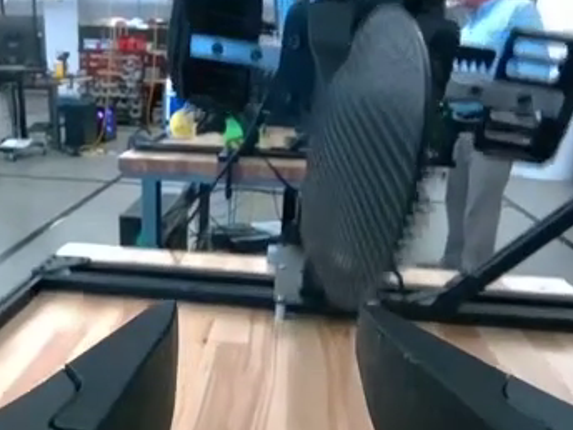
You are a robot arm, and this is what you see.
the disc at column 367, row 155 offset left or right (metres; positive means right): +0.025
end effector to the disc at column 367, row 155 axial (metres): 0.031
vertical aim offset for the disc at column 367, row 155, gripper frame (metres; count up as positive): +0.031
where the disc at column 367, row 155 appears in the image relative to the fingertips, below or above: above
